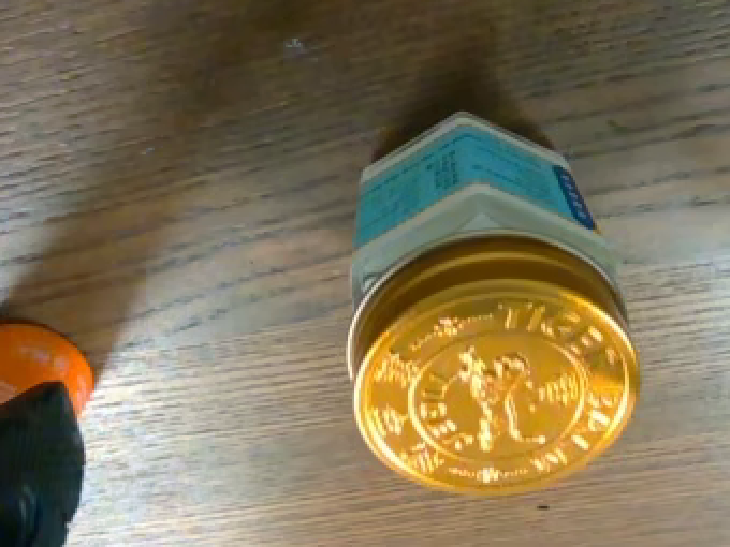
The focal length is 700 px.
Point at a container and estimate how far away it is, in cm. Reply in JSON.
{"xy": [494, 372], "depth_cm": 9.1}
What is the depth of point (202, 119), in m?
0.13
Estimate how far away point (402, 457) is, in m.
0.10
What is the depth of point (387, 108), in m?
0.13
